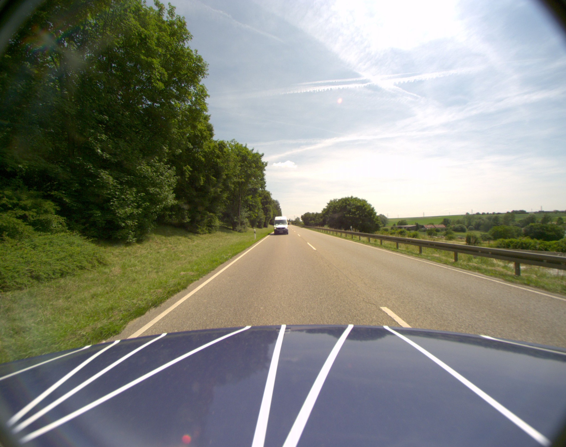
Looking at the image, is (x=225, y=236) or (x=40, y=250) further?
(x=225, y=236)

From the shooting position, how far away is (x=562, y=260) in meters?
19.7

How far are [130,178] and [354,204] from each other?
45277 mm

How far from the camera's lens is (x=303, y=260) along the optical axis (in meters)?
8.71

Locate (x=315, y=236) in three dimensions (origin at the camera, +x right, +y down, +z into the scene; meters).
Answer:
(3.68, 1.31, 23.43)

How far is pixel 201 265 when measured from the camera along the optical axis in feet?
27.7

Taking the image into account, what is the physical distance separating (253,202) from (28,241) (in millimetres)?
37903

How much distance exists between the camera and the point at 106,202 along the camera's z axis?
10470 millimetres

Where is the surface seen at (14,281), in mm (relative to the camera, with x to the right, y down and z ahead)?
(-6804, 1416, 5013)

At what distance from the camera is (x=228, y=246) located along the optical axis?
15428 millimetres

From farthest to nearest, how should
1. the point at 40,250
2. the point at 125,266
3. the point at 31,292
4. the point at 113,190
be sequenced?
the point at 113,190 → the point at 125,266 → the point at 40,250 → the point at 31,292

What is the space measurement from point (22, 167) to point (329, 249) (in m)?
13.9

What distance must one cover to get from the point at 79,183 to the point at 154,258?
201 inches

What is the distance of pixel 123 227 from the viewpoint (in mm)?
10619

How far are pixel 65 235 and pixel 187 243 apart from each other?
816cm

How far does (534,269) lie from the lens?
16.8 ft

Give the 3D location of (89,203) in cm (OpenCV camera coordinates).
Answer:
(-949, -109, 969)

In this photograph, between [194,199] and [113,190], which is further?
[194,199]

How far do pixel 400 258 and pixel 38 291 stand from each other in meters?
12.8

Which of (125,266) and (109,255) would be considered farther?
(109,255)

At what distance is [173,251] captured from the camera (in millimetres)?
12733

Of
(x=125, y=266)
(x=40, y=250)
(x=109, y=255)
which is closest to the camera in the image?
(x=40, y=250)

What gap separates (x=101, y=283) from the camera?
21.5 ft
